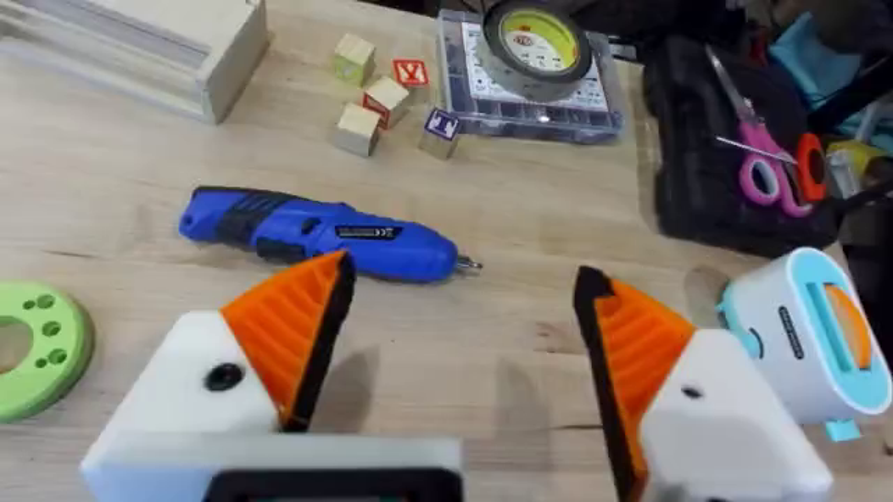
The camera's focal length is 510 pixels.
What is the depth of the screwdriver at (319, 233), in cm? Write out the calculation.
Real size ~ 22.3 cm
Edge pixels: (185, 210), (474, 260)
Size in pixels = sqrt((474 - 185)**2 + (260 - 210)**2) = 293 px
Distance = focal length * real size / size in pixels = 510 * 22.3 / 293 = 38.8 cm
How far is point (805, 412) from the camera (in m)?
0.401
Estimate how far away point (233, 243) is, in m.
0.379
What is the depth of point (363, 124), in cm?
43.6
